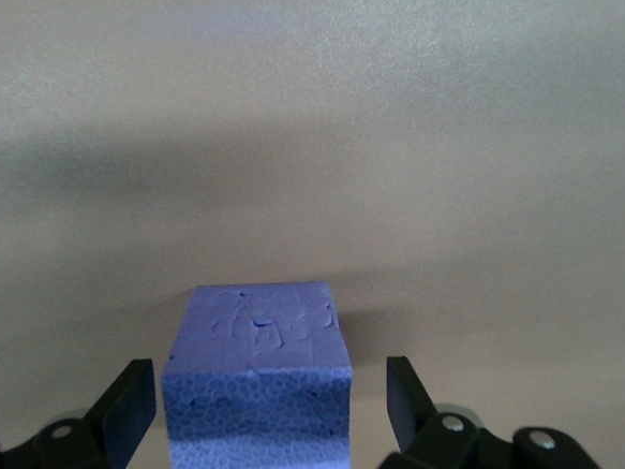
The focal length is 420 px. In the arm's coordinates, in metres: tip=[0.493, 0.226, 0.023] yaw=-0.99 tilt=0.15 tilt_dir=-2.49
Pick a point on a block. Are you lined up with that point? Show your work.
Block: at (256, 377)
Where the gripper would land: (271, 364)
Offset right in the image ≈ -0.002 m
Offset up in the image ≈ 0.023 m (measured parallel to the ground, though from here the point appears below the landing spot)
Image right, in the arm's axes = (cos(yaw), sin(yaw)) = (cos(-0.99), sin(-0.99)) = (0.549, -0.836)
Image up, in the arm's axes = (-sin(yaw), cos(yaw)) = (0.836, 0.549)
Move = offset right * image right + offset up * image up = -0.002 * (0.549, -0.836) + 0.023 * (0.836, 0.549) = (0.018, 0.014) m
New position = tip + move = (0.493, 0.226) + (0.018, 0.014) = (0.511, 0.240) m
Length of the move = sqrt(0.018^2 + 0.014^2) = 0.023 m
Lined up (within 0.02 m)? 0.023 >= 0.02, so no
